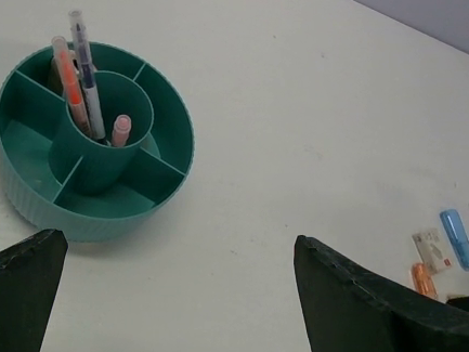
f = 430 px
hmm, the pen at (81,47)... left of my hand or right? Hmm, left.
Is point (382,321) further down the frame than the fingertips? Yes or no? Yes.
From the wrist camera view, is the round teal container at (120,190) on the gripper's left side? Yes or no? Yes.
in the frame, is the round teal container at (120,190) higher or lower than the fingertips In the frame, the round teal container at (120,190) appears higher than the fingertips.
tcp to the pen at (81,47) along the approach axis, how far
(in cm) Still 15.9 cm.
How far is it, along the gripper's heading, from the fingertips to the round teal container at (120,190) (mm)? About 157 mm, forward only.
